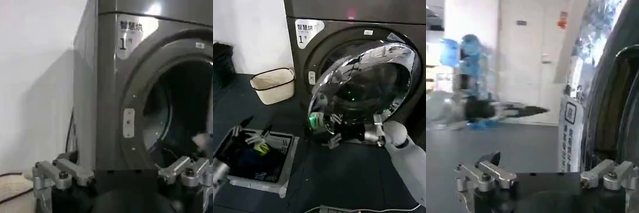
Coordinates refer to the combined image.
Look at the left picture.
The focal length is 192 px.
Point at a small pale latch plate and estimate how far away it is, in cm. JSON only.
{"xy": [128, 122], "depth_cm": 56.5}
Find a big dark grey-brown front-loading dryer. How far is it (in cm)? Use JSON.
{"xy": [102, 87], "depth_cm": 54.7}
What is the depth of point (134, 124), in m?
0.569
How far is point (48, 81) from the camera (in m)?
1.150
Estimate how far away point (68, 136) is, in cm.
118.2
